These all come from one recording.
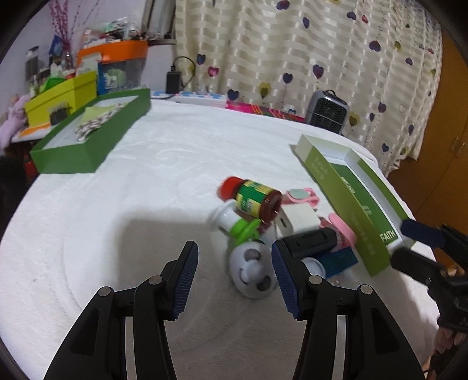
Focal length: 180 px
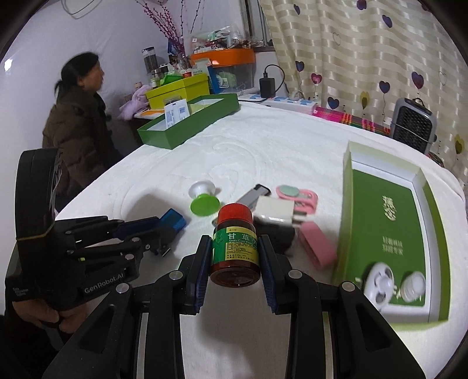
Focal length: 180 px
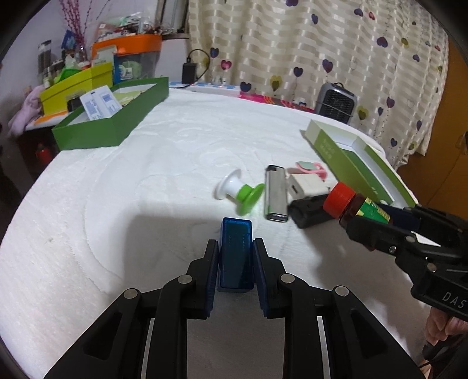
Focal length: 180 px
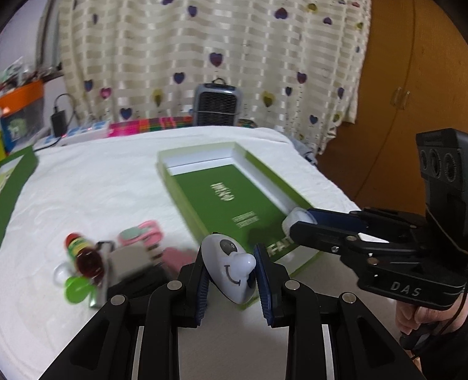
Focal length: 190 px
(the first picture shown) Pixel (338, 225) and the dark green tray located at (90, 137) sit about 296 millimeters from each other.
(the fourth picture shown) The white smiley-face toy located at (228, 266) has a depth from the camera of 90 millimeters.
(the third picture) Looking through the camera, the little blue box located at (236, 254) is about 113 millimeters away.
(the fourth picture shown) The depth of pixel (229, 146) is 341 millimeters.
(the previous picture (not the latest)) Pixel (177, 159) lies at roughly 198 millimeters from the camera.
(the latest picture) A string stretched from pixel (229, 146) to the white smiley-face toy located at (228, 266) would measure 278 millimeters.
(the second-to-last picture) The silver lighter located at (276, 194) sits 178 millimeters from the camera.
